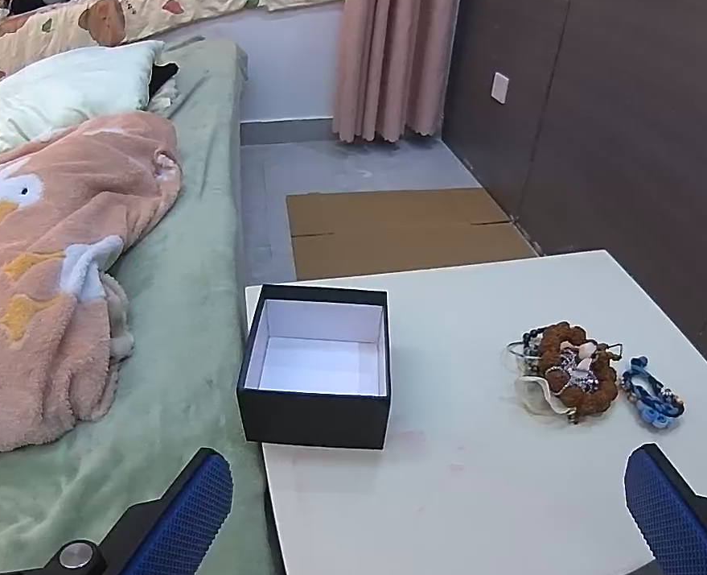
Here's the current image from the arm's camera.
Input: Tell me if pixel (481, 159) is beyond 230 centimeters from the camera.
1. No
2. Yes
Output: 1
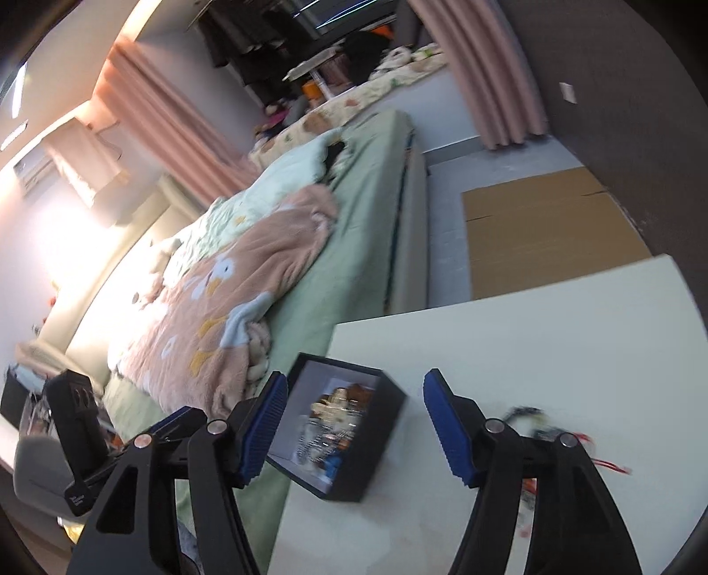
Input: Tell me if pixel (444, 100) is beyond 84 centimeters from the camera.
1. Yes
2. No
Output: 1
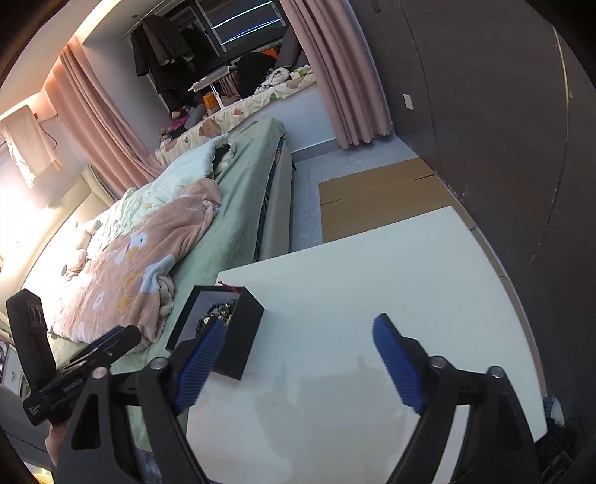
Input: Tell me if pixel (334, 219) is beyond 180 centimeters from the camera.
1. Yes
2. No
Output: 2
